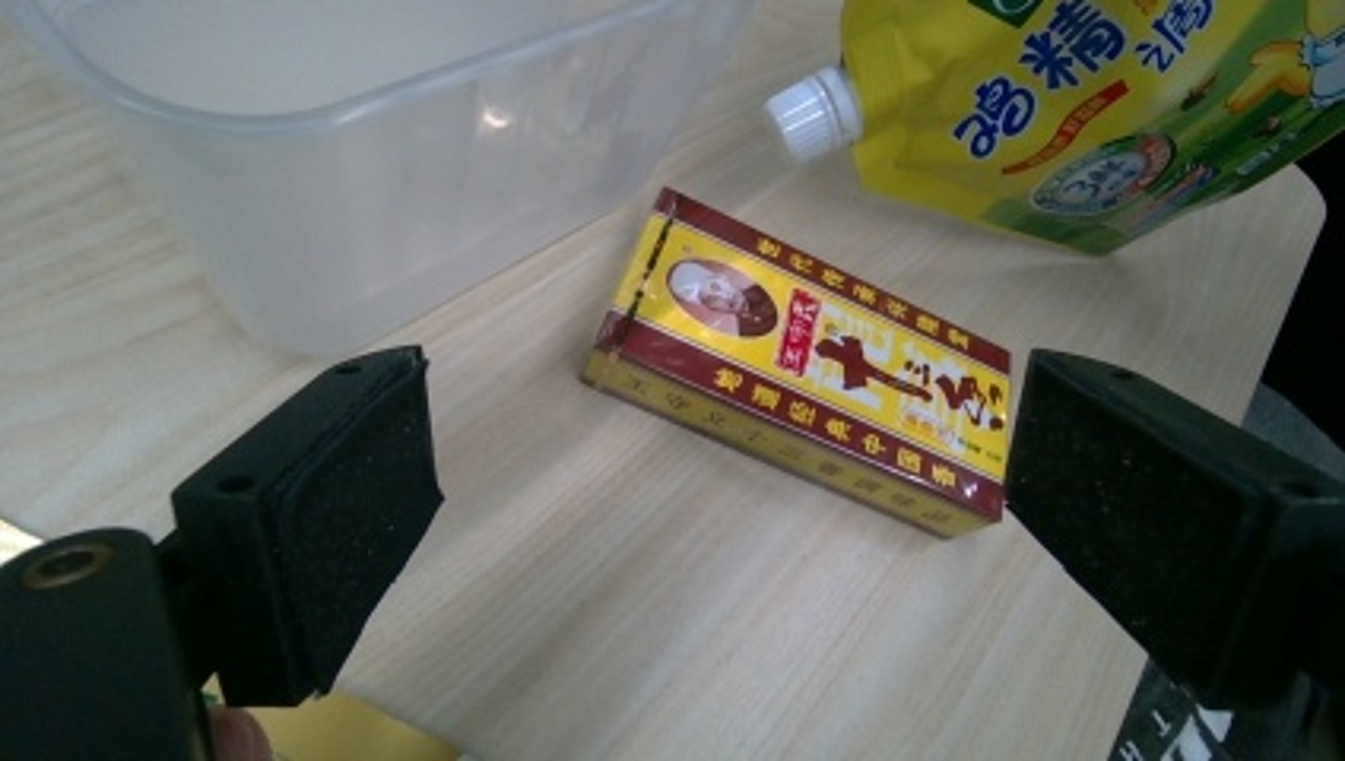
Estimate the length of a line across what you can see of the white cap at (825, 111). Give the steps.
Actual size ≈ 2.1 cm
Edge pixels: (780, 134), (851, 99)
Size in pixels = √((851 - 780)² + (134 - 99)²) = 79 px
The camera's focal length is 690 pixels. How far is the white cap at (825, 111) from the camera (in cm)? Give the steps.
Depth = focal length · actual size / size in pixels = 690 · 2.1 / 79 = 18.3 cm
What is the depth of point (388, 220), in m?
0.13
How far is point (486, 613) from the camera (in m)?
0.16
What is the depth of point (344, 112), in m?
0.10
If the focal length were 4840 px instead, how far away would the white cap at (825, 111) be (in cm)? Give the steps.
Depth = focal length · actual size / size in pixels = 4840 · 2.1 / 79 = 128.7 cm
